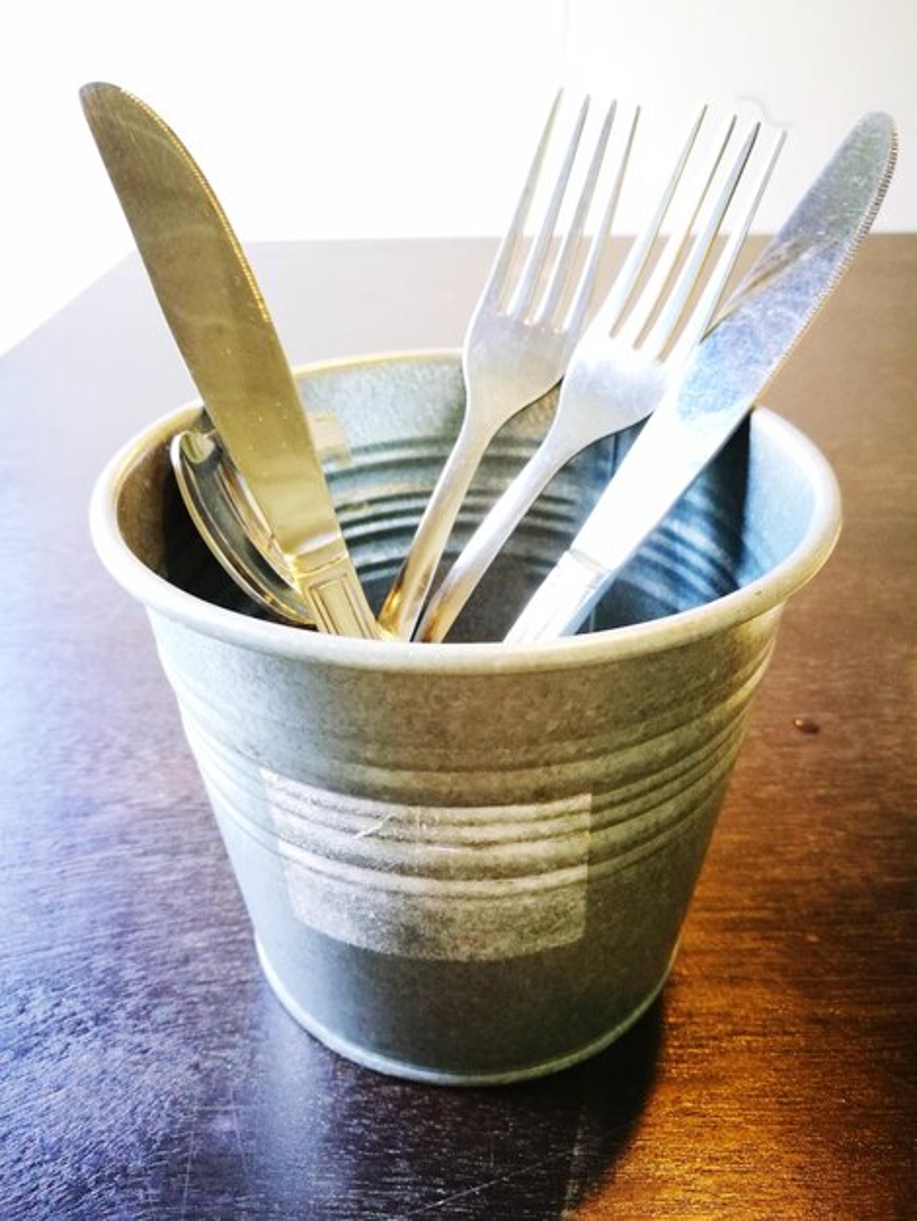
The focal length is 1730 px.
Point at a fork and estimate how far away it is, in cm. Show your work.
Pixel: (516, 338)
Edges: (395, 634), (613, 104)
Size in the image = √((613 − 395)² + (634 − 104)²) = 573 px
Physical size ≈ 13.1 cm
Distance from the camera = focal length × physical size ÷ size in the image = 1730 × 13.1 ÷ 573 = 39.6 cm
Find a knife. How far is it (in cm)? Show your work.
Pixel: (229, 348)
Edges: (112, 86), (354, 632)
Size in the image = √((354 − 112)² + (632 − 86)²) = 597 px
Physical size ≈ 11.2 cm
Distance from the camera = focal length × physical size ÷ size in the image = 1730 × 11.2 ÷ 597 = 32.5 cm
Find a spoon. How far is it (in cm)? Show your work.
Pixel: (233, 521)
Edges: (182, 432), (297, 625)
Size in the image = √((297 − 182)² + (625 − 432)²) = 225 px
Physical size ≈ 4.5 cm
Distance from the camera = focal length × physical size ÷ size in the image = 1730 × 4.5 ÷ 225 = 34.6 cm
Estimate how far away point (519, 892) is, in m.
0.303
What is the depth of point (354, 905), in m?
0.310
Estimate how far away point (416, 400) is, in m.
0.384
